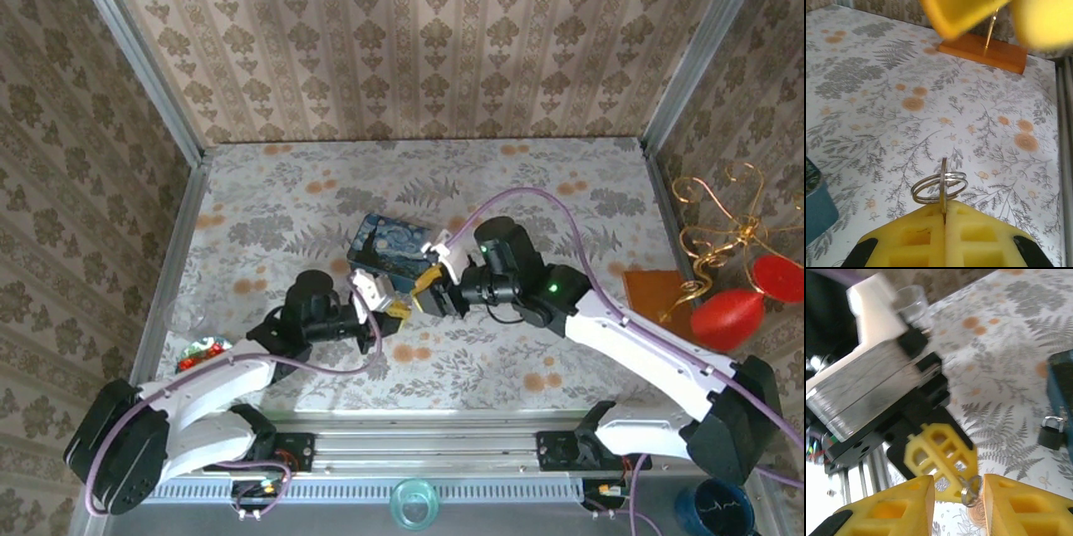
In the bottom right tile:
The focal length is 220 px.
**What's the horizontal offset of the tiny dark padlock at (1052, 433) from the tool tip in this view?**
128 millimeters to the right

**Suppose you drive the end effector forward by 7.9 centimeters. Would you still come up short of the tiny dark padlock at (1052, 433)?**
yes

